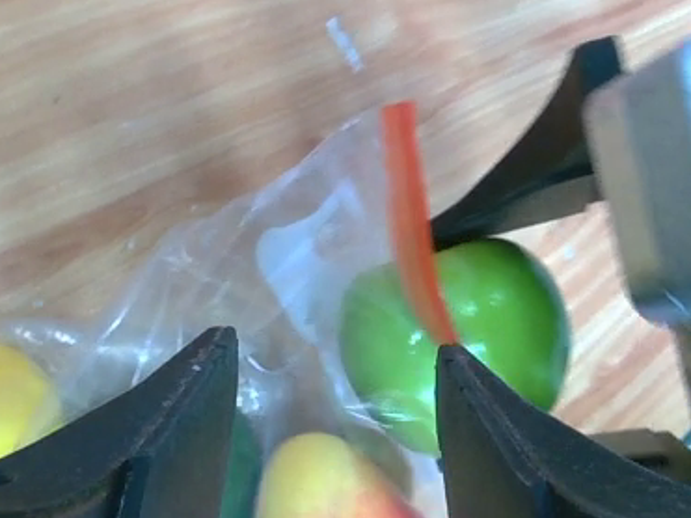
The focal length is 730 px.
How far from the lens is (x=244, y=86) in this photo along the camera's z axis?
305 mm

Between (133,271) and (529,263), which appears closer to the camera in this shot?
(529,263)

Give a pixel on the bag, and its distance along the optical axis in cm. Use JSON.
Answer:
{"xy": [196, 276], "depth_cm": 29.2}

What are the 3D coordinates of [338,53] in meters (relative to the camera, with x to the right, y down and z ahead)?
(-0.004, -0.093, 0.329)

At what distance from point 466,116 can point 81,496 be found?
326 mm

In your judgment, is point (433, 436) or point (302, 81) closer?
point (433, 436)

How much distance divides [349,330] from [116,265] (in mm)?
95

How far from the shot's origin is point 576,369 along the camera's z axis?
40.5cm

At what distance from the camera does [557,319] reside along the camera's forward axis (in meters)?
0.244

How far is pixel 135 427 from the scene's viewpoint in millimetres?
94

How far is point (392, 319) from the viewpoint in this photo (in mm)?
235

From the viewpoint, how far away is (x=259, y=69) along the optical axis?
0.309m

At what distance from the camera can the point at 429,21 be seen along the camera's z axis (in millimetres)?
356

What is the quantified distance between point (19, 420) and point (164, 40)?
0.161 m

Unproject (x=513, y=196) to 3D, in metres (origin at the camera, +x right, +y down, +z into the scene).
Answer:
(0.050, -0.019, 0.219)

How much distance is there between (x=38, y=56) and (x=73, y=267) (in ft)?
0.255

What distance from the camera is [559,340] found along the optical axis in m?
0.243

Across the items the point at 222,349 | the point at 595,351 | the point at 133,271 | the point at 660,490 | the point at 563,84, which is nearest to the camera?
the point at 660,490
